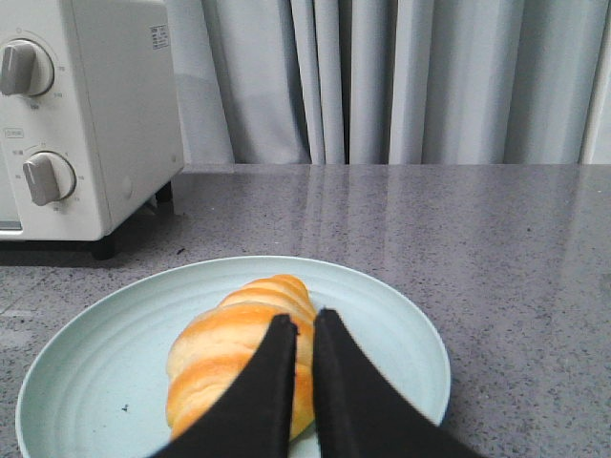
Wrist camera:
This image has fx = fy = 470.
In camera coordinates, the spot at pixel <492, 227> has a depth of 440 millimeters.
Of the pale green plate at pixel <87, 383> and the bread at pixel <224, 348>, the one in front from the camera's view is the bread.
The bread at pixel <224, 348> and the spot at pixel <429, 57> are 572 millimeters apart.
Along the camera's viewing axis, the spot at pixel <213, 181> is 589 millimeters out.
